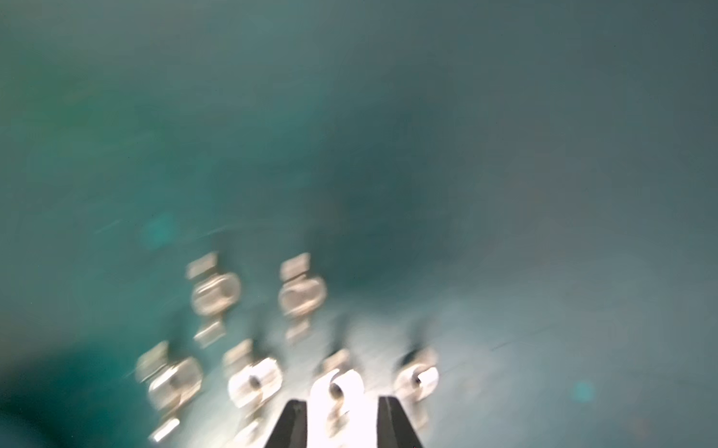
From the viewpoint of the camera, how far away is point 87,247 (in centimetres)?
14.5

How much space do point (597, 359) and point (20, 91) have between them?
30.6 cm

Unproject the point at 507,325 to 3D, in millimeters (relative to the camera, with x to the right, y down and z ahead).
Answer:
(68, 45, 159)

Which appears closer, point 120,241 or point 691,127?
point 120,241

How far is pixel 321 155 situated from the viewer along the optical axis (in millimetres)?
155

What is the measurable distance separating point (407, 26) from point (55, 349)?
228 mm

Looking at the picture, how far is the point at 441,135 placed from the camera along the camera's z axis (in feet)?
0.522

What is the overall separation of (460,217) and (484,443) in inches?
3.97

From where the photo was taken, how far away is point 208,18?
0.502 feet

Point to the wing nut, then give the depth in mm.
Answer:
(345, 382), 152 mm

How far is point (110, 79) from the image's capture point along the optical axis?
149 millimetres

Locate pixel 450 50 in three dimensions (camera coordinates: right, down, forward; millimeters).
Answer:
(41, -74, 161)

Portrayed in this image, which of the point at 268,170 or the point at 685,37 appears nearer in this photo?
the point at 268,170

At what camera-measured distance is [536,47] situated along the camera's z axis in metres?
0.164

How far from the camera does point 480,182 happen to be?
0.524 ft

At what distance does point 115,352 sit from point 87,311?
0.024 m

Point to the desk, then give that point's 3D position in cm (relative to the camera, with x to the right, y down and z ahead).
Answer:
(506,207), at (6.7, -0.6, 16.0)

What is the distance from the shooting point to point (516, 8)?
0.538 feet
